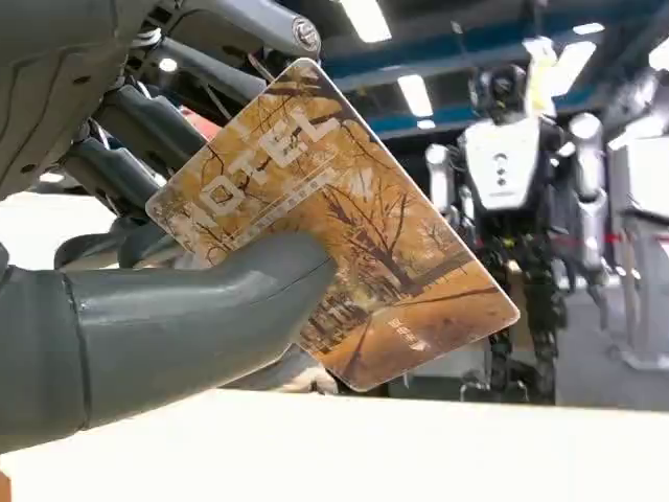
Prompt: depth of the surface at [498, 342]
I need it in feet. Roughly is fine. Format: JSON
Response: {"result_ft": 7}

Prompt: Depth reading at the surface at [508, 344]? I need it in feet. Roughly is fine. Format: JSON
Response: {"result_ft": 7}

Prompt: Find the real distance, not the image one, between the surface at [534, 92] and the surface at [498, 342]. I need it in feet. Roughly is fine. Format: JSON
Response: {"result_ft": 3}

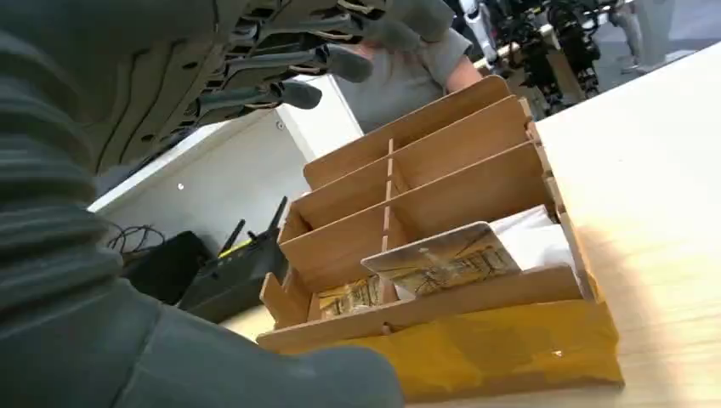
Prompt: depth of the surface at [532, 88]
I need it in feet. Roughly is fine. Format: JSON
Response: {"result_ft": 7}

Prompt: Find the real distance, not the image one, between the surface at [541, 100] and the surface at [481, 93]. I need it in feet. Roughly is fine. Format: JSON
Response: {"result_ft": 7}

